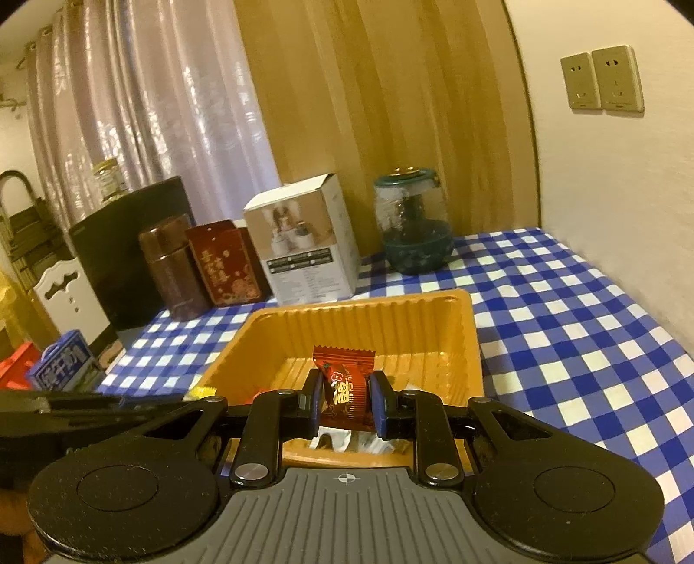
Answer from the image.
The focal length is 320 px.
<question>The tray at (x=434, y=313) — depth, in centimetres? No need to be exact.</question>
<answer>~34 cm</answer>
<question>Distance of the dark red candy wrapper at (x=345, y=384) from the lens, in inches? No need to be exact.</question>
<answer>~5 in</answer>
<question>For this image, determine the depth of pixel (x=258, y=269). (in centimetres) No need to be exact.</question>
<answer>~58 cm</answer>
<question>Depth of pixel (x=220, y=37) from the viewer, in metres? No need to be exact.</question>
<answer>~1.05 m</answer>
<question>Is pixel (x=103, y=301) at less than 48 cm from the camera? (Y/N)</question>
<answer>N</answer>
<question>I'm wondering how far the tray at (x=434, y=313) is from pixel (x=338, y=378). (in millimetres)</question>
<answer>~230 mm</answer>
